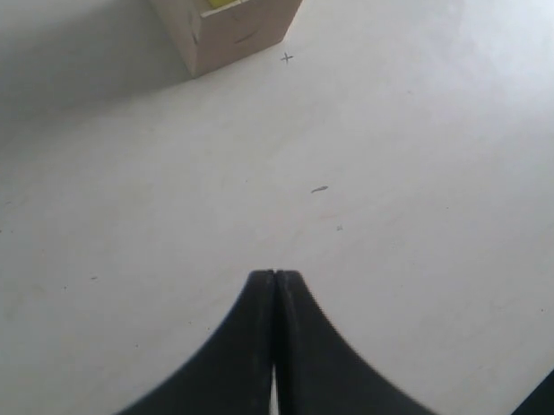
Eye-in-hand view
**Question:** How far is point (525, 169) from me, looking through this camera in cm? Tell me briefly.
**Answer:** The depth is 37.5 cm.

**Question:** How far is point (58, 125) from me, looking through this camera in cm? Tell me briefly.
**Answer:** The depth is 29.4 cm.

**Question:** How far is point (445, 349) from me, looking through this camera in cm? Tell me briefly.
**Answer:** The depth is 33.3 cm.

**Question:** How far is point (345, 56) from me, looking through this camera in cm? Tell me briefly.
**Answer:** The depth is 35.3 cm.

